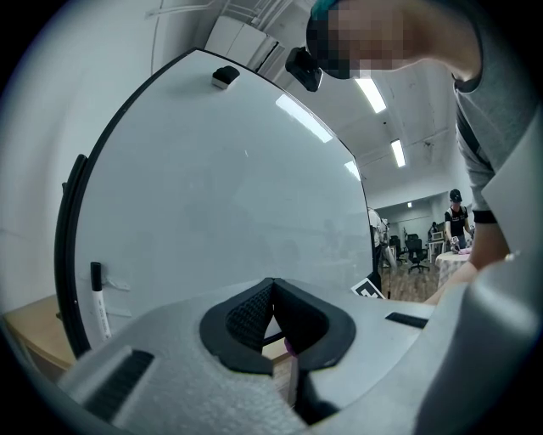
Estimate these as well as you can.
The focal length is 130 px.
Depth-wise, of the surface at (214,121) and the surface at (374,129), the nearer is the surface at (214,121).
The Euclidean distance from the surface at (374,129) to the surface at (319,110) measures 144.6 cm.
The estimated depth of the surface at (185,273) from the camera is 16.5 cm.
The photo places the surface at (255,109) at a depth of 32.5 cm.
